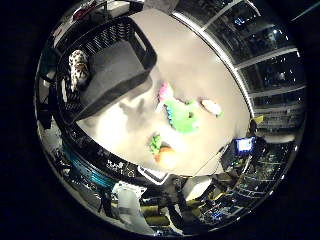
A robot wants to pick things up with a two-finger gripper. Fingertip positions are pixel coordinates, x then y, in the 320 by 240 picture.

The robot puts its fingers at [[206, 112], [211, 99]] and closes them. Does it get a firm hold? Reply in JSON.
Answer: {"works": true}

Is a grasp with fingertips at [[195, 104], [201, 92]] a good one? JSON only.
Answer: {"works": false, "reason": "misses"}

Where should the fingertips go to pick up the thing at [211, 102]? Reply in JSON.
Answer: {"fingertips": [[209, 114], [213, 101]]}

